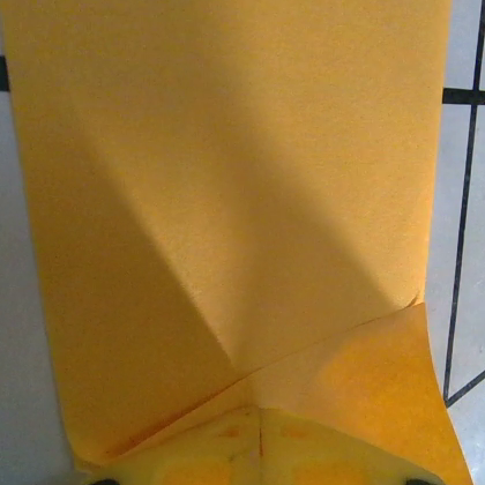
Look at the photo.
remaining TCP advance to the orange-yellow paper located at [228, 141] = 1cm
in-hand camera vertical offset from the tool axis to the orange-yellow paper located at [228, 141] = 6cm up
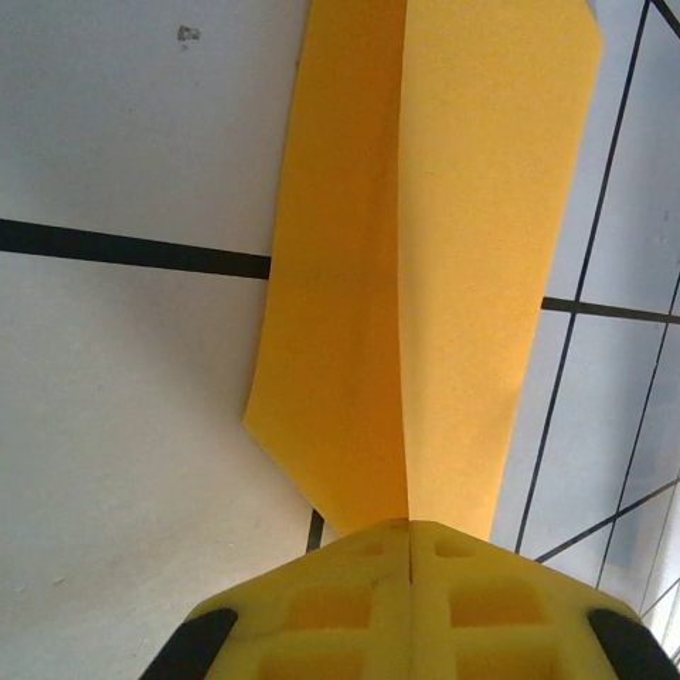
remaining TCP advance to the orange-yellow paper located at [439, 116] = 5cm
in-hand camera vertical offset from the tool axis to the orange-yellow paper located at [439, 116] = 6cm up
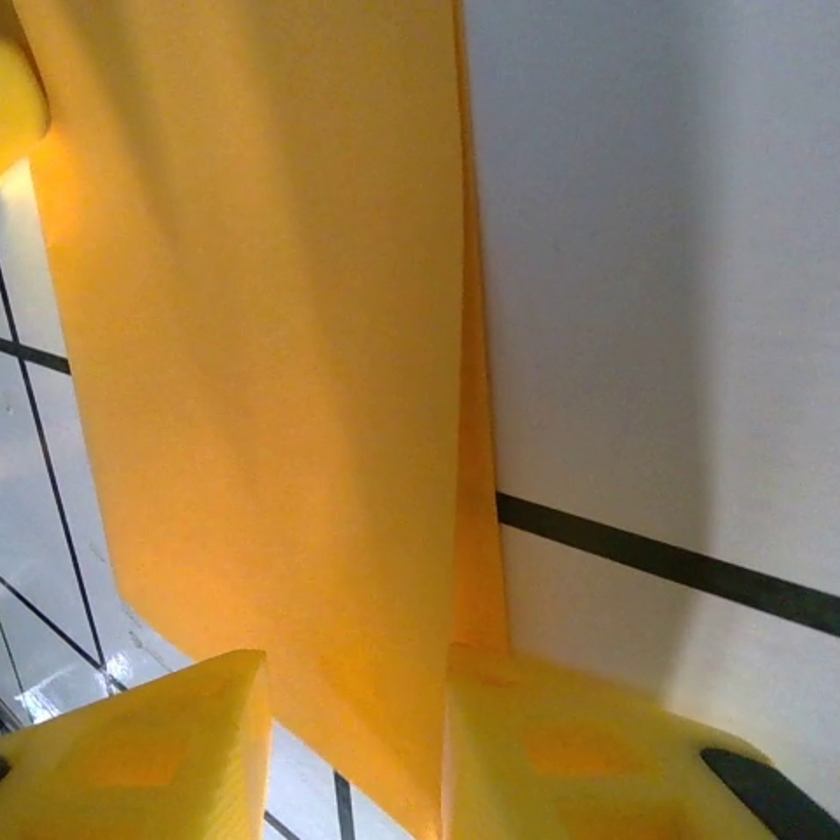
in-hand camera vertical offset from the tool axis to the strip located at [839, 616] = 3cm up
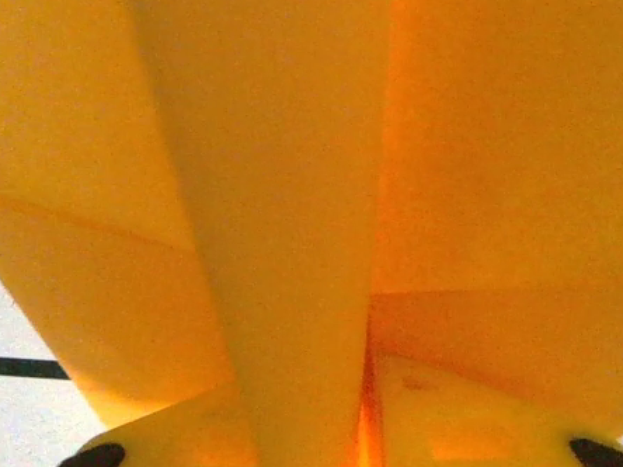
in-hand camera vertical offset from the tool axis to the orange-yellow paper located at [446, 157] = 4cm up
